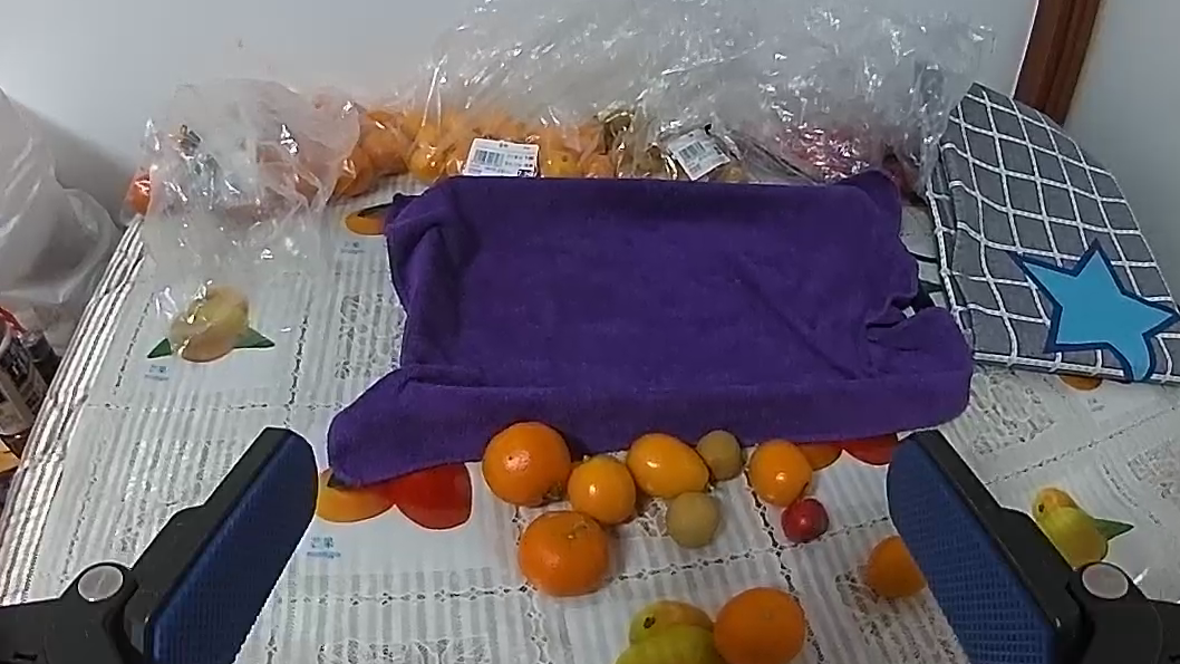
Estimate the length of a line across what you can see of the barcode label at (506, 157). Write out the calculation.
Actual size ≈ 5.8 cm
Edge pixels: (467, 157), (538, 157)
Size in the image = 538 - 467 = 71 px
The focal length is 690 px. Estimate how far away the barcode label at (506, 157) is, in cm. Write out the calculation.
Depth = focal length · actual size / size in the image = 690 · 5.8 / 71 = 56.4 cm
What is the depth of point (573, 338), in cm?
42.0
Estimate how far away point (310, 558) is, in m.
0.28
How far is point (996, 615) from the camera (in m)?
0.07
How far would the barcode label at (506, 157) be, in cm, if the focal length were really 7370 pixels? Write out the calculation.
Depth = focal length · actual size / size in the image = 7370 · 5.8 / 71 = 602.1 cm
